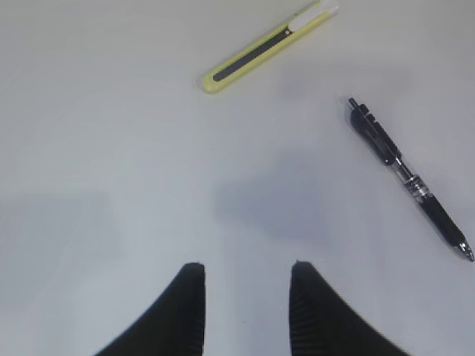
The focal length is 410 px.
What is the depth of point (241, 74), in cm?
30.7
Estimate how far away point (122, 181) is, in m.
0.283
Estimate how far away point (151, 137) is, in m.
0.292
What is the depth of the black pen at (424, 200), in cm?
30.0
